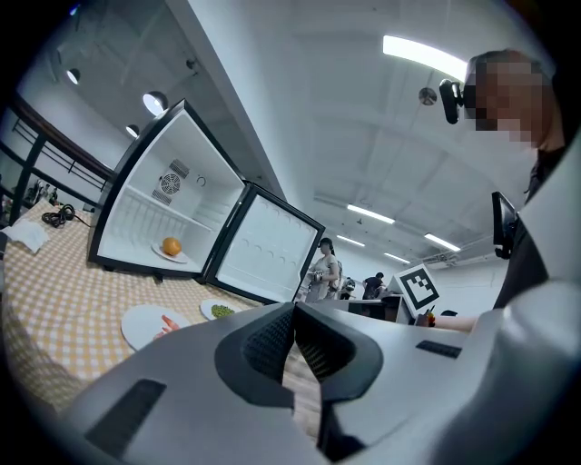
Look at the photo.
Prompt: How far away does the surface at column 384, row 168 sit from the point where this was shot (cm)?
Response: 261.2 centimeters

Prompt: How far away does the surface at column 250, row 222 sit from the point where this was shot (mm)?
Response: 561 millimeters

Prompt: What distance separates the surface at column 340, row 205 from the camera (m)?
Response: 4.396 meters

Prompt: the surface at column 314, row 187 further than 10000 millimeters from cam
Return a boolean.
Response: false

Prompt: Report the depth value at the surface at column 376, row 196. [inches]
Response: 137.7 inches

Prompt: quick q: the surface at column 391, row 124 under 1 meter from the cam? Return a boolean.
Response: false

